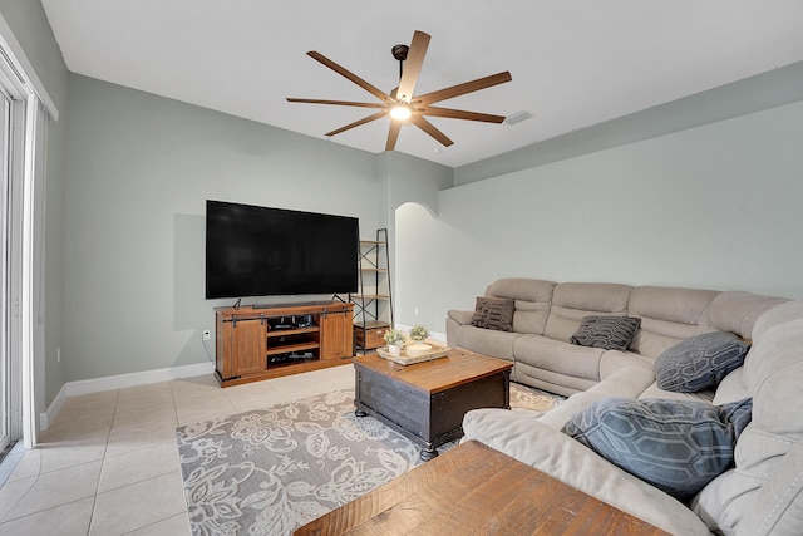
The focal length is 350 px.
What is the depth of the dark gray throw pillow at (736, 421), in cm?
96.4
